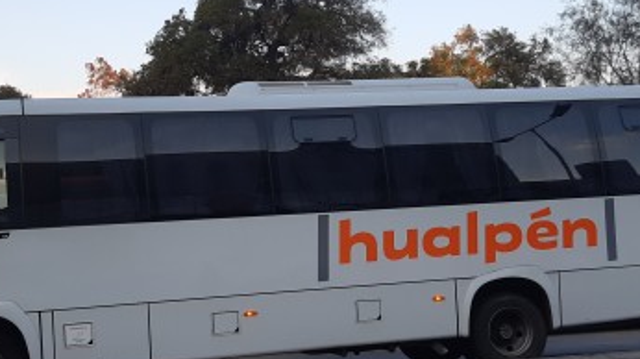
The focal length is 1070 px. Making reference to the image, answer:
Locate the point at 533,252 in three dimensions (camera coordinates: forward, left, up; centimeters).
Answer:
(1233, -248, -85)

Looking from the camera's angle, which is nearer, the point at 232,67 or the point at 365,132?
the point at 365,132

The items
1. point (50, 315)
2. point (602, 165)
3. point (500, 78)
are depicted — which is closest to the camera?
point (50, 315)

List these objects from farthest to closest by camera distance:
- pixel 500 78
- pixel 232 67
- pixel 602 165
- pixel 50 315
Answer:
pixel 500 78 → pixel 232 67 → pixel 602 165 → pixel 50 315

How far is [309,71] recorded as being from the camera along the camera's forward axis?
42.3 meters

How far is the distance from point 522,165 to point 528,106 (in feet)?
2.48

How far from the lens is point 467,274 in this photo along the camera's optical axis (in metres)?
12.1

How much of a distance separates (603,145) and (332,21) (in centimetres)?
2998

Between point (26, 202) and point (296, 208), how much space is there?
286 centimetres

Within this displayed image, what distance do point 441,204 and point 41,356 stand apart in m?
4.69

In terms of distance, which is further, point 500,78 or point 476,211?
point 500,78

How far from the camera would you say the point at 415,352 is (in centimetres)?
1372

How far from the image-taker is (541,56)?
151 feet

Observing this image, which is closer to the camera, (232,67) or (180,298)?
(180,298)

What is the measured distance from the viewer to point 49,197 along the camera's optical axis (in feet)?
36.1

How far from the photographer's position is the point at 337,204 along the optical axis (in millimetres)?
11847

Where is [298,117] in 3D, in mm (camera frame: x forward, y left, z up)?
(12033, 240, 698)

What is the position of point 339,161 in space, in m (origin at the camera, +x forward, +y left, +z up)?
(11.95, -0.22, 0.20)

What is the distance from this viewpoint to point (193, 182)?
1150cm

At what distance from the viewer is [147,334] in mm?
11044

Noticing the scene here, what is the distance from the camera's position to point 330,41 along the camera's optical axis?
4210 centimetres

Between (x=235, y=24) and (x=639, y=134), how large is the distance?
3003cm

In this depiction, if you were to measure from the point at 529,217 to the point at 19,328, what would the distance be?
229 inches
